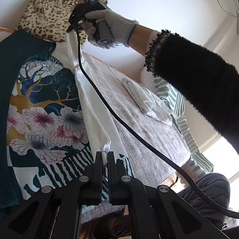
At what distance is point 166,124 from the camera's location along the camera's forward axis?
50.0 cm

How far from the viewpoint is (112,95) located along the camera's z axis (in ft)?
1.042

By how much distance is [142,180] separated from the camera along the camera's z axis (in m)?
0.169

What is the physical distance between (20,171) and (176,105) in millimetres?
1144

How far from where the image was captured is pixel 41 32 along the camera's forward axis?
33.4 cm

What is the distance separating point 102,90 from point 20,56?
222 mm

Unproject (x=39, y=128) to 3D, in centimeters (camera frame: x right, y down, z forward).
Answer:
(-8.9, 1.0, 11.5)

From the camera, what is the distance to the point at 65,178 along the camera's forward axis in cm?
10.0

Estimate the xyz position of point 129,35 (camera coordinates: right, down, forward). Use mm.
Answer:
(25, -161, 190)

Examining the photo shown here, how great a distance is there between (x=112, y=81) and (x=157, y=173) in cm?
33.7

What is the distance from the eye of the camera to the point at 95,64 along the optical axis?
454mm

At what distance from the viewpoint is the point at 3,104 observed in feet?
0.283

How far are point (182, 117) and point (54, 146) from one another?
118.2cm

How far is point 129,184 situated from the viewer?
70mm

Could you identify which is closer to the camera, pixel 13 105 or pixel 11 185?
pixel 11 185

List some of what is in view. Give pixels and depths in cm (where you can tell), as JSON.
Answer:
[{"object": "black cable", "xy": [126, 126]}, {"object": "folded white cloth", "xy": [146, 101], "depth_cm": 40.2}, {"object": "bed", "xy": [155, 134], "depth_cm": 33.4}]

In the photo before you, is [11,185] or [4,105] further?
[4,105]

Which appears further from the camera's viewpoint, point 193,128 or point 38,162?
point 193,128
